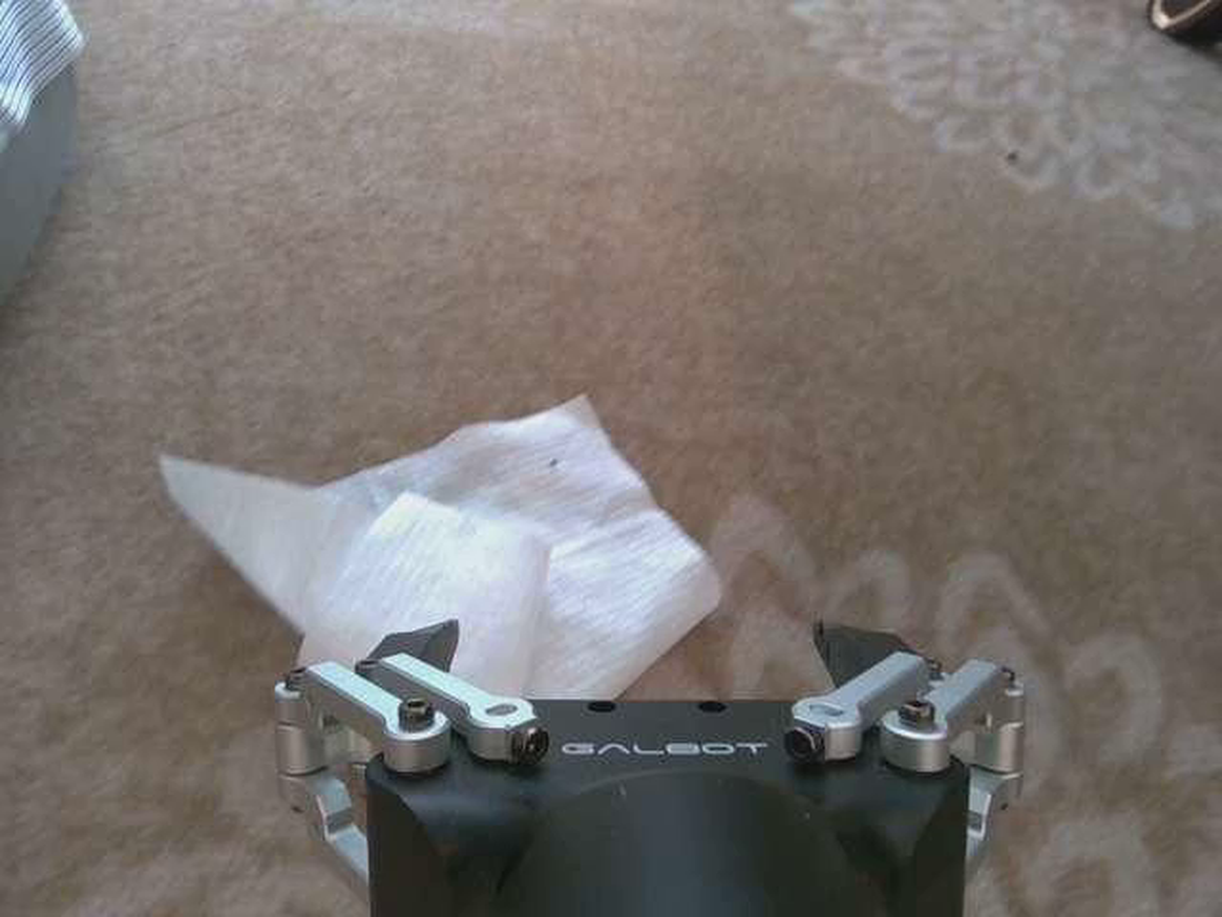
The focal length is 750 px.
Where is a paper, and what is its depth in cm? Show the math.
Location: (520, 530)
Edges: (263, 594), (685, 534)
Size in the image = sqrt((685 - 263)**2 + (594 - 534)**2) = 426 px
Physical size ~ 14.9 cm
Distance from the camera = focal length * physical size / size in the image = 750 * 14.9 / 426 = 26.2 cm
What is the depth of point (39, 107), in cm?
30.4
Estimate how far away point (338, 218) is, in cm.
37.3
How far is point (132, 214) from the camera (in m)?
0.354
